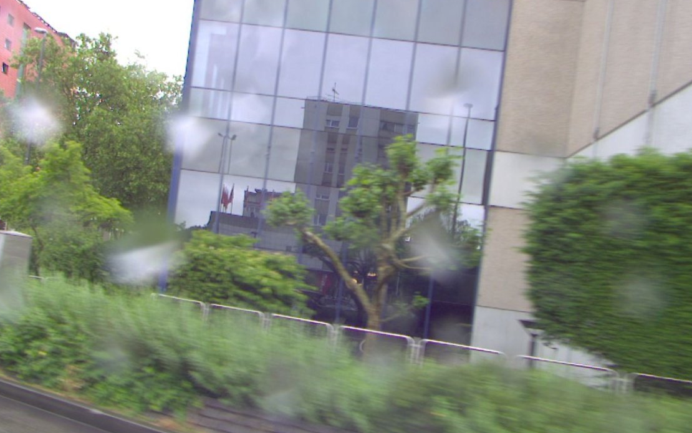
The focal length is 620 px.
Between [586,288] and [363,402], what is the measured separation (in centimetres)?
457

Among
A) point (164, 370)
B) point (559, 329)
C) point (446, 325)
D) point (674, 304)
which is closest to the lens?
point (164, 370)

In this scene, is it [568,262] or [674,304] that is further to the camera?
[568,262]

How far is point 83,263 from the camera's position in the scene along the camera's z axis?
1596cm

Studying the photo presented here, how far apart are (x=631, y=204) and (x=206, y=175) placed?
13776 millimetres

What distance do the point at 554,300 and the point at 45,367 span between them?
6916 mm

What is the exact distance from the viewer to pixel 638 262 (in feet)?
28.3

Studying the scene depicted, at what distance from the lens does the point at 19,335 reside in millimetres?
7068

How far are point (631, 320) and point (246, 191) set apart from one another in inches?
522

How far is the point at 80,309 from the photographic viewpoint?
751 centimetres

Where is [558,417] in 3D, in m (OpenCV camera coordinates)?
(1.70, 1.55, 4.93)

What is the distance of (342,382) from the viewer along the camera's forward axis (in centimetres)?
588

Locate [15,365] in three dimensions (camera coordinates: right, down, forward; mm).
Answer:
(-4049, 1731, 7110)

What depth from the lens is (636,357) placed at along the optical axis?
27.8ft

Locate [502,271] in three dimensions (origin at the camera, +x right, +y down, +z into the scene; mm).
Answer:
(4781, 1674, 19311)

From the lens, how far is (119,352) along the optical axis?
6.51 m

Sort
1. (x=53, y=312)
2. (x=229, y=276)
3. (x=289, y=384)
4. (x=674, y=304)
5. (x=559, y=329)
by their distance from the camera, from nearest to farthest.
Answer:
1. (x=289, y=384)
2. (x=53, y=312)
3. (x=674, y=304)
4. (x=559, y=329)
5. (x=229, y=276)

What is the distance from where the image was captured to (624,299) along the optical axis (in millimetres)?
8639

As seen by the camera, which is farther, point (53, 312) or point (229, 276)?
point (229, 276)

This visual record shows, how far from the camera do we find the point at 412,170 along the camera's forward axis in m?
14.4

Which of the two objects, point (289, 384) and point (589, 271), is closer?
point (289, 384)

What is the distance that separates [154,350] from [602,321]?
6077mm

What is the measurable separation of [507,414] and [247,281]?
294 inches
